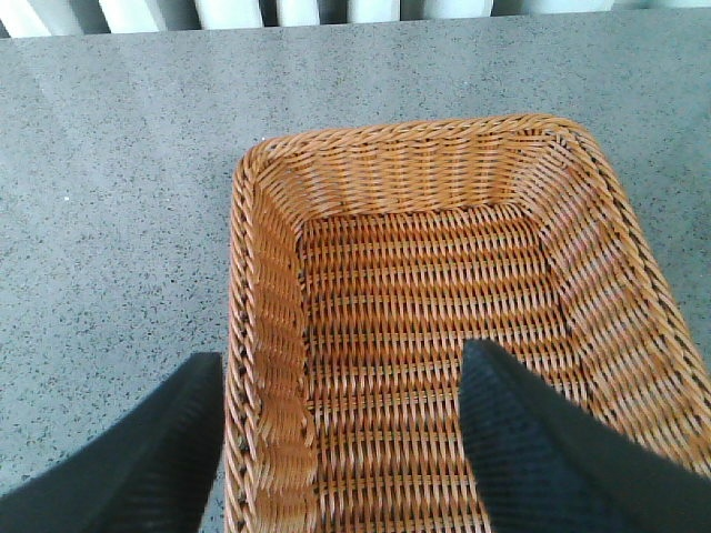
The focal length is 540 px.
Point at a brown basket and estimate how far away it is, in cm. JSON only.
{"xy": [411, 133], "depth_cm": 37.5}
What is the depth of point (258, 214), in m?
0.353
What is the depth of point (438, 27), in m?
0.547
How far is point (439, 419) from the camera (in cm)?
32.6
